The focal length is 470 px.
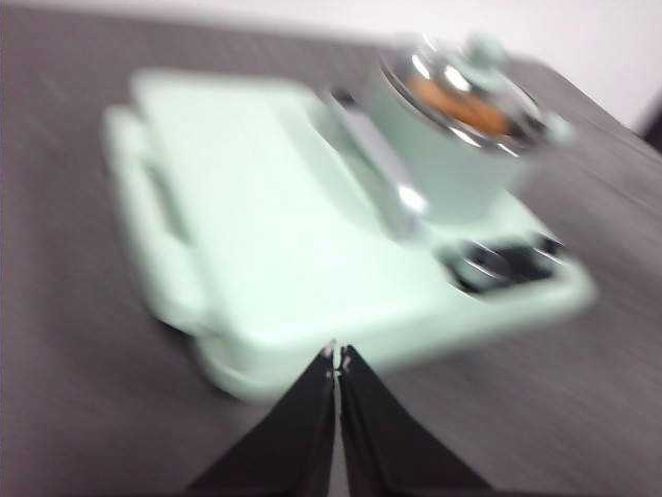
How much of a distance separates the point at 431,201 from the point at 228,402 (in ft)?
0.734

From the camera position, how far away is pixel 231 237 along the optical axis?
0.982 feet

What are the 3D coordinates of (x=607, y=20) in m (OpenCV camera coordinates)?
(0.605, -0.500, 1.028)

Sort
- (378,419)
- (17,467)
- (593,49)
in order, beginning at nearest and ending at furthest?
(378,419)
(17,467)
(593,49)

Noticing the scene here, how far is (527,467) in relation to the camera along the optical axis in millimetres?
341

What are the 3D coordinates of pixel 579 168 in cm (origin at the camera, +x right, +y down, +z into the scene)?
(37.8, -12.2, 71.9)

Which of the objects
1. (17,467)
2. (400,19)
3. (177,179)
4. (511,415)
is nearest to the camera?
(17,467)

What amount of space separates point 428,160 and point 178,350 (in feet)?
0.773

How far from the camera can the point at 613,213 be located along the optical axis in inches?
25.66

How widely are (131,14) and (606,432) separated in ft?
2.407

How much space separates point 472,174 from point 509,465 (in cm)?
21.7

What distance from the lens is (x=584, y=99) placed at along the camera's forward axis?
3.109ft

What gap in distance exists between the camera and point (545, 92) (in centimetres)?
90.9

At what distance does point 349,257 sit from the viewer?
0.316m

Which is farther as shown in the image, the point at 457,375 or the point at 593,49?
the point at 593,49

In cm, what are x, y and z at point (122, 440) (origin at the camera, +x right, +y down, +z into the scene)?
(-12.2, 11.2, 28.0)

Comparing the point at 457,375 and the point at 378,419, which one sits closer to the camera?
the point at 378,419

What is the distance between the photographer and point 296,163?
0.375 m

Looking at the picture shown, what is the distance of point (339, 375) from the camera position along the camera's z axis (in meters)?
0.104

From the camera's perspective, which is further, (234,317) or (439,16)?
(439,16)

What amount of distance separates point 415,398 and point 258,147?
0.752 feet

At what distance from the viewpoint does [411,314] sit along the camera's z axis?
0.979ft

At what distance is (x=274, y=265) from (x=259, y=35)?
533 mm
